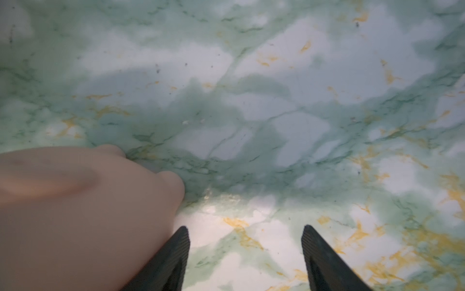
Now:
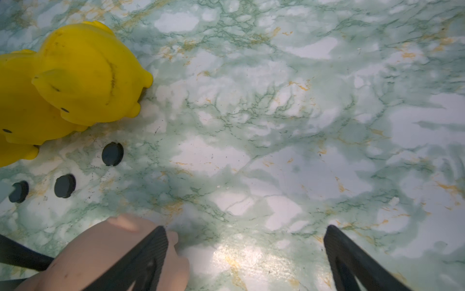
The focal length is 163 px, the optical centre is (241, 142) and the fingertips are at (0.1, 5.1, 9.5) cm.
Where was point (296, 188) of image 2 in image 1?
[320, 94]
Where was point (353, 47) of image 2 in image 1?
out of view
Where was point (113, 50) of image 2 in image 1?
out of view
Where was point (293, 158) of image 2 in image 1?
[310, 42]
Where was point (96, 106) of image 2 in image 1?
out of view
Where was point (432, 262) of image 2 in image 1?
out of view
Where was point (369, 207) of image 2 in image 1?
[427, 97]
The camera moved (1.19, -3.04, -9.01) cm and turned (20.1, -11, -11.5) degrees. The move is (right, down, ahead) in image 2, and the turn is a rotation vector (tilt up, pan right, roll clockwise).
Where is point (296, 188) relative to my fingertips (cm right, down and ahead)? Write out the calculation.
In image 1: (320, 94)
Lens distortion: small
Corrected for the turn = (320, 94) rotated by (-20.1, 11, 11.5) degrees = (364, 172)
Shift in x = 364 − 296 = 68 px
Pixels from centre = 364 − 241 = 123 px
Depth = (focal length × move right − pixels from centre × move ahead) / shift = (163 × 1.19 − 123 × (-9.01)) / 68 = (193.97 − (-1108.23)) / 68 = 1302.2 / 68 = 19.2 cm
Right of the camera ≈ 6.5 cm
Down from the camera ≈ 5.1 cm
From the fingertips = (right, down, depth) − fingertips = (6.5, 5.1, 19.2) − (0.1, 5.1, 9.5) = (6.4, 0.0, 9.7) cm
Would closing now pinch that exact spot? no
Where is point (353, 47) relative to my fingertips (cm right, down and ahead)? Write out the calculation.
In image 1: out of view, so can't triangulate
Depth by eye ≈ 21.0 cm
Right of the camera ≈ 14.5 cm
Down from the camera ≈ -11.4 cm
From the fingertips = (right, down, depth) − fingertips = (14.5, -11.4, 21.0) − (0.1, 5.1, 9.5) = (14.4, -16.5, 11.5) cm
Would closing now pinch that exact spot? no
